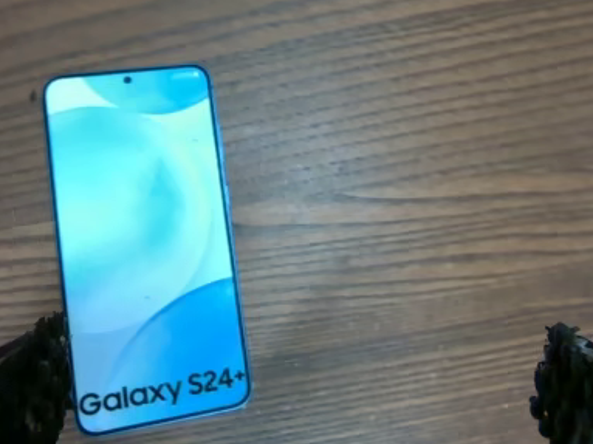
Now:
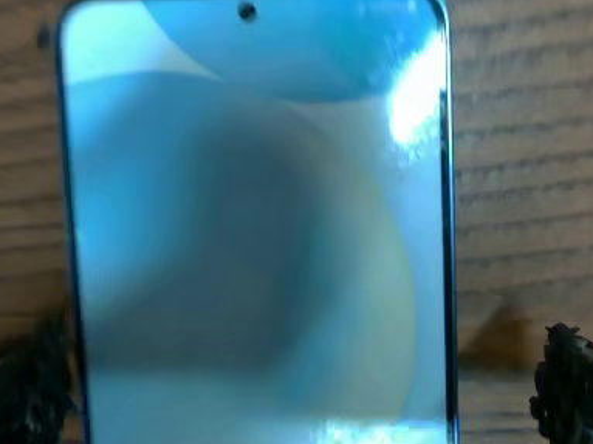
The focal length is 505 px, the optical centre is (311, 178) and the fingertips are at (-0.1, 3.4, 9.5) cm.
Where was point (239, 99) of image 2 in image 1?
[126, 116]
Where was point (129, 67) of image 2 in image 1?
[78, 105]
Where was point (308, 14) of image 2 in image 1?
[153, 79]
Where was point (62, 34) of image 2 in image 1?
[46, 94]
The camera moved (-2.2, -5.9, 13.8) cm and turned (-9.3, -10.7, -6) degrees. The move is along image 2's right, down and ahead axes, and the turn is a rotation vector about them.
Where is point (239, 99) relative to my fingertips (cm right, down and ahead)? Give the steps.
Same point in image 1: (126, 116)
Lens distortion: small
Corrected for the turn = (126, 116) rotated by (9.3, 10.7, 6) degrees = (234, 21)
Disparity in y = 21 − 99 = -78 px
Pixels from centre = 21 − 178 = -157 px
Depth = (focal length × move down − pixels from centre × move ahead) / disparity = (505 × (-5.9) − (-157) × 13.8) / (-78) = (-2979.5 − (-2166.6)) / (-78) = -812.9 / (-78) = 10.4 cm
Right of the camera = (x − centre x) × depth / focal length = (239 − 311) × 10.4 / 505 = -1.5 cm
Down from the camera = (y − centre y) × depth / focal length = (99 − 178) × 10.4 / 505 = -1.6 cm
Offset = (right, down, depth) − fingertips = (-1.5, -1.6, 10.4) − (-0.1, 3.4, 9.5) = (-1.4, -5.0, 0.9) cm
Between the fingers? no
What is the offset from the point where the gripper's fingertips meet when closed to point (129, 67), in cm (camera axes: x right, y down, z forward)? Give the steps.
Same point in image 1: (78, 105)
Lens distortion: small
Corrected for the turn = (78, 105) rotated by (9.3, 10.7, 6) degrees = (190, 7)
Disparity in x = 190 − 129 = 61 px
Pixels from centre = 190 − 311 = -121 px
Depth = (focal length × move right − pixels from centre × move ahead) / disparity = (505 × (-2.2) − (-121) × 13.8) / 61 = (-1111 − (-1669.8)) / 61 = 558.8 / 61 = 9.2 cm
Right of the camera = (x − centre x) × depth / focal length = (129 − 311) × 9.2 / 505 = -3.3 cm
Down from the camera = (y − centre y) × depth / focal length = (67 − 178) × 9.2 / 505 = -2.0 cm
Offset = (right, down, depth) − fingertips = (-3.3, -2.0, 9.2) − (-0.1, 3.4, 9.5) = (-3.2, -5.4, -0.3) cm
Between the fingers? no
